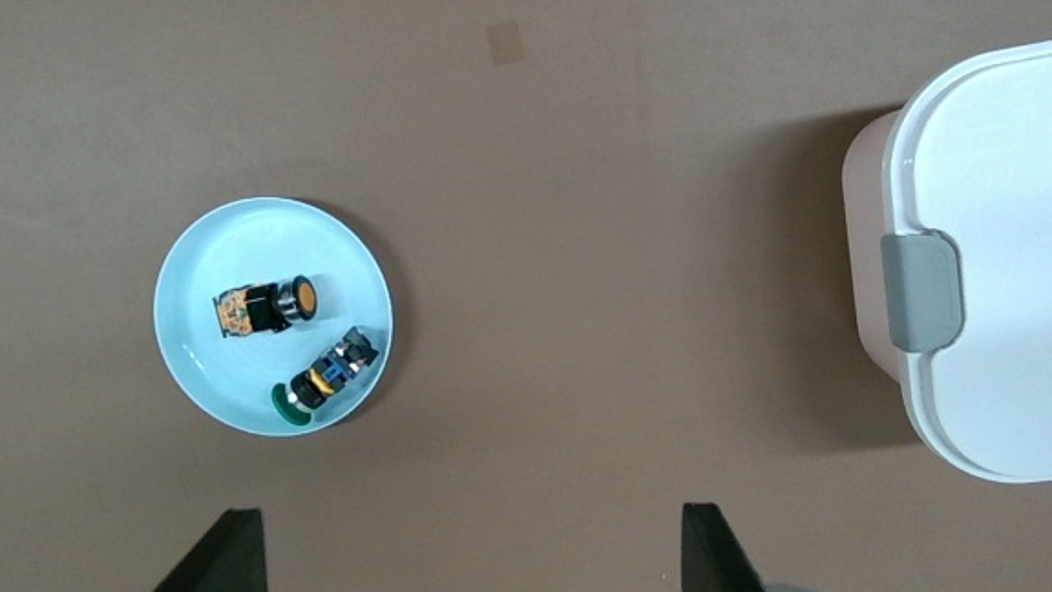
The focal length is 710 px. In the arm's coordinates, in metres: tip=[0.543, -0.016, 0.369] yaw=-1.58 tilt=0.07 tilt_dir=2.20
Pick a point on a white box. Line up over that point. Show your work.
White box: at (1012, 262)
Where the gripper would land: (537, 268)
Gap right in the picture ~ 0.255 m
Gap up in the picture ~ 0.024 m
Picture right, in the arm's axes = (cos(yaw), sin(yaw)) = (cos(-1.58), sin(-1.58)) = (-0.009, -1.000)
Picture up, in the arm's axes = (-sin(yaw), cos(yaw)) = (1.000, -0.009)
Move = gap right * picture right + gap up * picture up = 0.255 * (-0.009, -1.000) + 0.024 * (1.000, -0.009) = (0.022, -0.255) m
New position = tip + move = (0.543, -0.016) + (0.022, -0.255) = (0.565, -0.271) m
Distance to move = sqrt(0.022**2 + (-0.255)**2) = 0.256 m
Already lined up (within 0.02 m)? 0.256 >= 0.02, so no
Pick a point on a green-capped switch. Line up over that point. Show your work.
Green-capped switch: at (327, 380)
Where the gripper would land: (537, 268)
Gap right in the picture ~ -0.153 m
Gap up in the picture ~ -0.075 m
Picture right, in the arm's axes = (cos(yaw), sin(yaw)) = (cos(-1.58), sin(-1.58)) = (-0.009, -1.000)
Picture up, in the arm's axes = (-sin(yaw), cos(yaw)) = (1.000, -0.009)
Move = gap right * picture right + gap up * picture up = -0.153 * (-0.009, -1.000) + (-0.075) * (1.000, -0.009) = (-0.074, 0.154) m
New position = tip + move = (0.543, -0.016) + (-0.074, 0.154) = (0.469, 0.138) m
Distance to move = sqrt((-0.074)**2 + 0.154**2) = 0.171 m
Already lined up (within 0.02 m)? 0.171 >= 0.02, so no
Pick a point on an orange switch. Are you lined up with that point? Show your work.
Orange switch: at (267, 307)
Where the gripper would land: (537, 268)
Gap right in the picture ~ -0.198 m
Gap up in the picture ~ -0.022 m
Picture right, in the arm's axes = (cos(yaw), sin(yaw)) = (cos(-1.58), sin(-1.58)) = (-0.009, -1.000)
Picture up, in the arm's axes = (-sin(yaw), cos(yaw)) = (1.000, -0.009)
Move = gap right * picture right + gap up * picture up = -0.198 * (-0.009, -1.000) + (-0.022) * (1.000, -0.009) = (-0.020, 0.198) m
New position = tip + move = (0.543, -0.016) + (-0.020, 0.198) = (0.523, 0.182) m
Distance to move = sqrt((-0.020)**2 + 0.198**2) = 0.199 m
Lined up (within 0.02 m)? 0.199 >= 0.02, so no
